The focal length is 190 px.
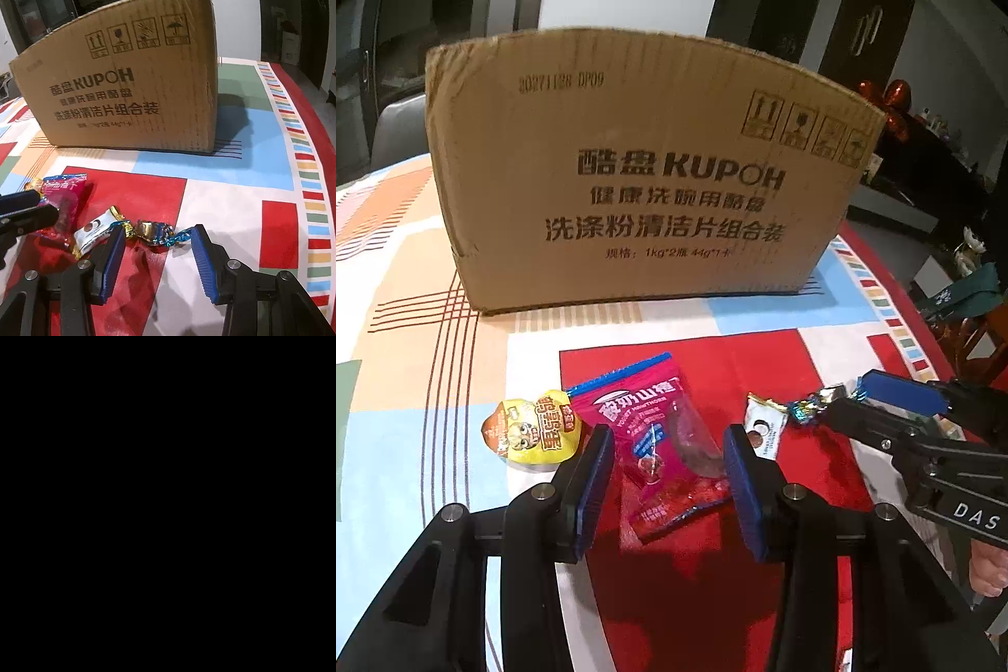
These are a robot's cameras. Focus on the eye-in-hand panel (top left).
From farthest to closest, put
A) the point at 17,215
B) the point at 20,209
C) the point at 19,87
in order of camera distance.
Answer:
1. the point at 19,87
2. the point at 20,209
3. the point at 17,215

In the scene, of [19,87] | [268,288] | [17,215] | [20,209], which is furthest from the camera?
[19,87]

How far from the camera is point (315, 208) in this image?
130 mm

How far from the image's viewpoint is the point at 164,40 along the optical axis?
4.28 inches

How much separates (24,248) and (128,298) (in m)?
0.14

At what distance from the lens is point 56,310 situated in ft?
0.33

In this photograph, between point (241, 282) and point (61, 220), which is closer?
point (241, 282)

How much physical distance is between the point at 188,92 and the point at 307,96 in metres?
2.32

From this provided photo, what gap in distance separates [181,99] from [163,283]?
14.3cm

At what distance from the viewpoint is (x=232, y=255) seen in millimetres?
122

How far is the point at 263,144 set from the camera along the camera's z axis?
0.19m

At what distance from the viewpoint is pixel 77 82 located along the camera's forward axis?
0.15 m

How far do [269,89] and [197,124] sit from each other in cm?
22.1

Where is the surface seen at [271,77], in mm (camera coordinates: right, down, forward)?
(221, -194, 314)

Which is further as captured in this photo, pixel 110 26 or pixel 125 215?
pixel 125 215

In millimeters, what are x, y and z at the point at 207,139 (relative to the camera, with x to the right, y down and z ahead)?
(37, -27, 171)

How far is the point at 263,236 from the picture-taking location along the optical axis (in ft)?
0.42

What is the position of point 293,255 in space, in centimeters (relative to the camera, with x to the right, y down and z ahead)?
(10.1, 6.7, 11.0)

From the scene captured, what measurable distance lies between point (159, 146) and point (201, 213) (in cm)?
8.3

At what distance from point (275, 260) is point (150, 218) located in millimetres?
111

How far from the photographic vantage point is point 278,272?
0.345 feet

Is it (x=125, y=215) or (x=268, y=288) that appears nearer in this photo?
(x=268, y=288)

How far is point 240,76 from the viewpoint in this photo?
1.061 feet
